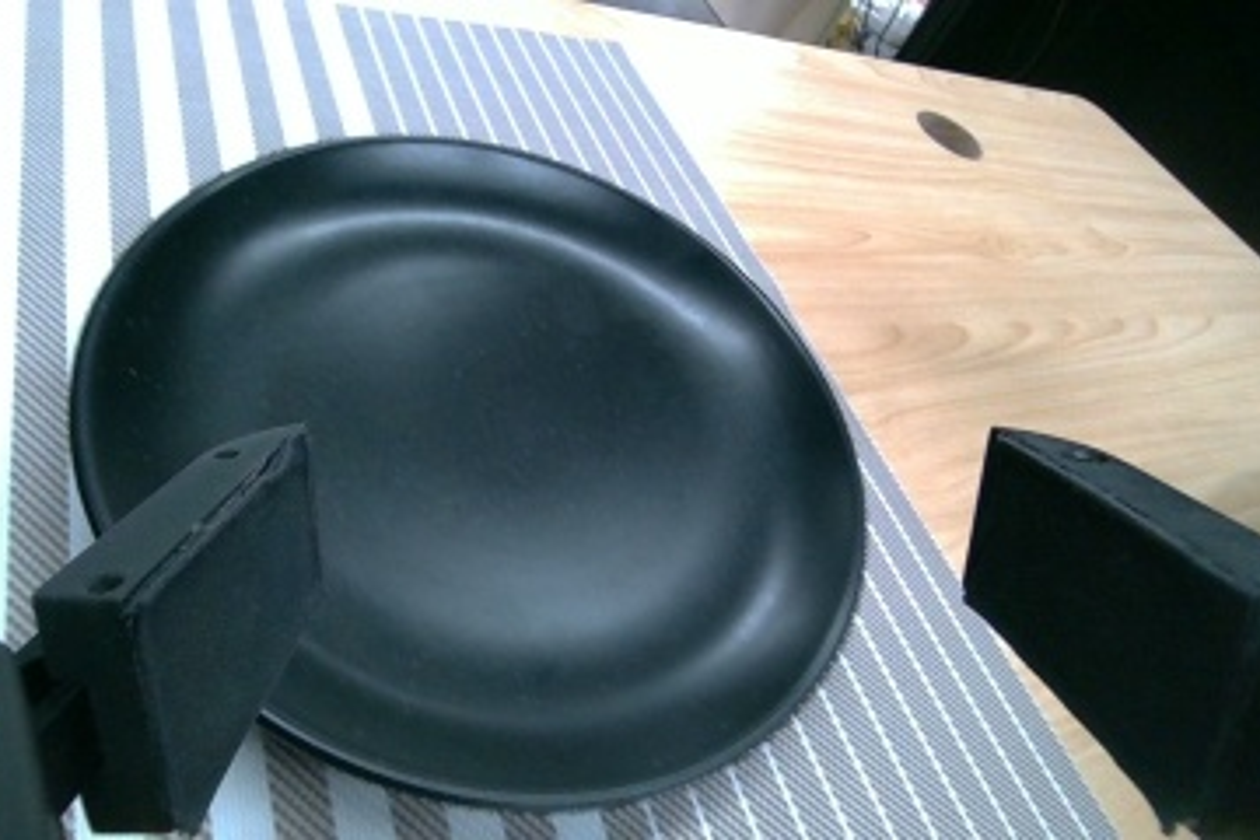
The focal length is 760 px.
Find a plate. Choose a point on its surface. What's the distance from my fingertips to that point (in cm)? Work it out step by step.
Where the fingertips would meet: pixel (642, 470), depth ≈ 11.4 cm
Plate: pixel (421, 295), depth ≈ 24.1 cm
Ahead = object depth - fingertip depth = 24.1 - 11.4 = 12.7 cm
Right of the fingertips ≈ -5.9 cm
Down from the fingertips ≈ -4.7 cm
Total distance = √(ahead² + right² + down²) = √(12.7² + (-5.9)² + (-4.7)²) = 14.8 cm
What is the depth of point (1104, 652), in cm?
7.3
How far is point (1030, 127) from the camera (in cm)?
54.9
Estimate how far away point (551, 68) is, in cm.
36.4
